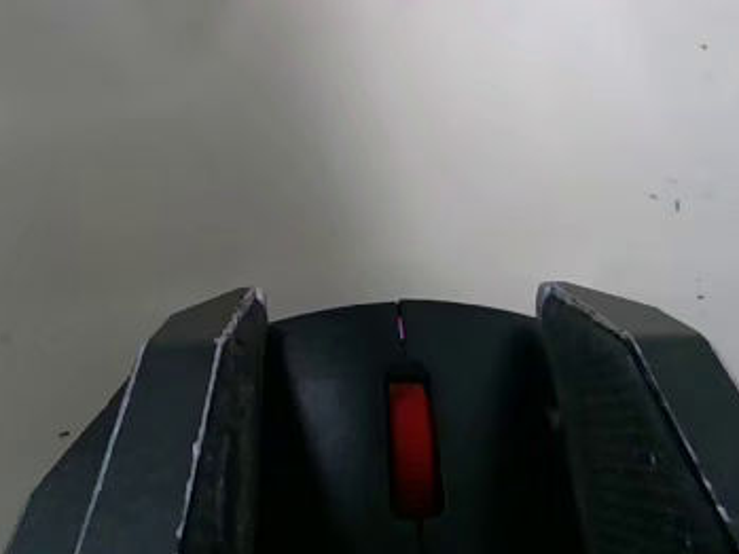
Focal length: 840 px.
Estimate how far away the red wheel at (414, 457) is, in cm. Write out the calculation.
Real size ≈ 1.6 cm
Opposite edges: (411, 376), (417, 518)
Size in pixels = √((417 − 411)² + (518 − 376)²) = 142 px
Distance = focal length × real size / size in pixels = 840 × 1.6 / 142 = 9.5 cm
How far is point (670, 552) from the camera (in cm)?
6.4
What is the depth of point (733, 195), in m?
0.13
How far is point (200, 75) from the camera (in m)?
0.14
